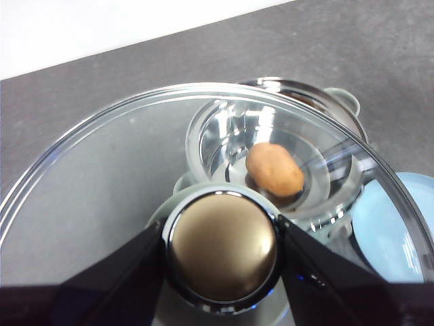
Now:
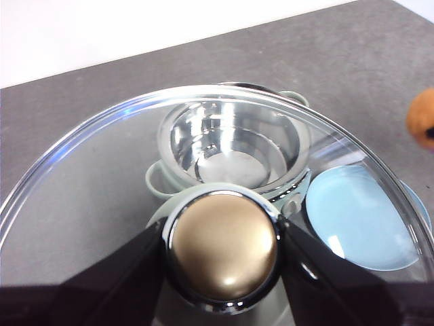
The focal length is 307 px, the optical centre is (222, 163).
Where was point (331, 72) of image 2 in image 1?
[376, 58]
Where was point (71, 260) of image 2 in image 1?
hidden
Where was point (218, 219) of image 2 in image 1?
moved
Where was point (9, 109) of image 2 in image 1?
[22, 100]
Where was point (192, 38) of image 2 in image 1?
[218, 17]
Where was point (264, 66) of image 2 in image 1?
[300, 51]
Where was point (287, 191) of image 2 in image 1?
[338, 214]
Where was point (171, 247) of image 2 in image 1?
moved
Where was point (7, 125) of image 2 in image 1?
[21, 119]
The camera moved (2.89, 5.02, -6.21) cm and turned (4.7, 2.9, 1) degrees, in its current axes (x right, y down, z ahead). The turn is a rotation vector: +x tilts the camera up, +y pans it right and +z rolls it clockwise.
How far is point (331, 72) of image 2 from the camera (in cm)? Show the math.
Same point in image 1: (376, 58)
Lens distortion: small
With the camera's turn undone = (376, 58) rotated by (-4.7, -2.9, -1) degrees = (352, 85)
Parallax in x = 352 − 331 = 21 px
Pixels from centre = 352 − 222 = 130 px
Depth = (focal length × move right − pixels from centre × move ahead) ÷ parallax = (307 × 2.89 − 130 × (-6.21)) ÷ 21 = (887.23 − (-807.3)) ÷ 21 = 1694.53 ÷ 21 = 80.7 cm
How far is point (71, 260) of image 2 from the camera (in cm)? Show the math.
Same point in image 1: hidden, so can't triangulate
Estimated depth ≈ 48.1 cm
